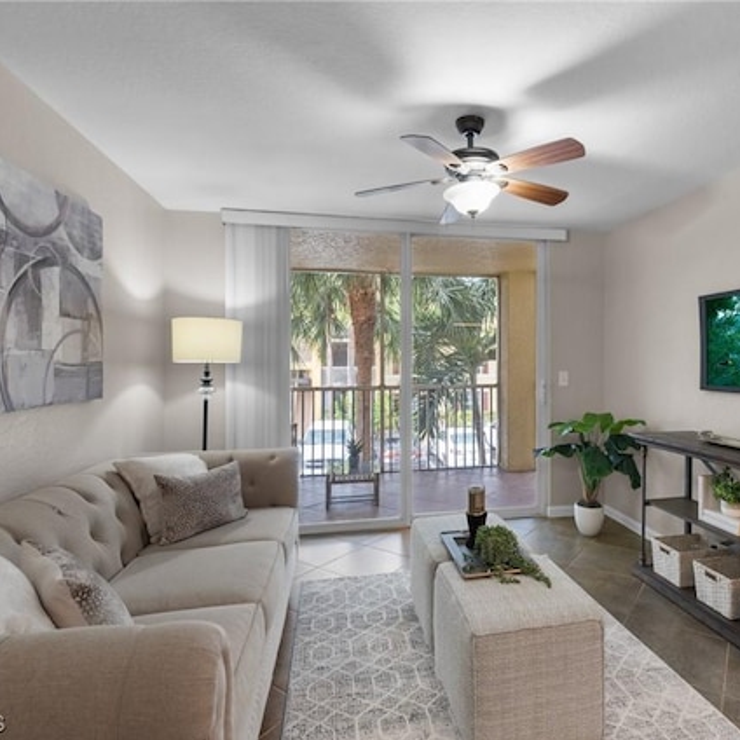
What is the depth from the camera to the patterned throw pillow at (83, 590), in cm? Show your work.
Opposite edges: (21, 543), (132, 623)
Actual span parallel to the image plane ≈ 37.7 cm
Apparent span = √((132 − 21)² + (623 − 543)²) = 137 px
Focal length ≈ 500 px
Depth = focal length × actual span ÷ apparent span = 500 × 37.7 ÷ 137 = 137.6 cm
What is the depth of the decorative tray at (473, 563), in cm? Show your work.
Opposite edges: (448, 531), (511, 575)
Actual span parallel to the image plane ≈ 32.2 cm
Apparent span = √((511 − 448)² + (575 − 531)²) = 77 px
Depth = focal length × actual span ÷ apparent span = 500 × 32.2 ÷ 77 = 209.1 cm
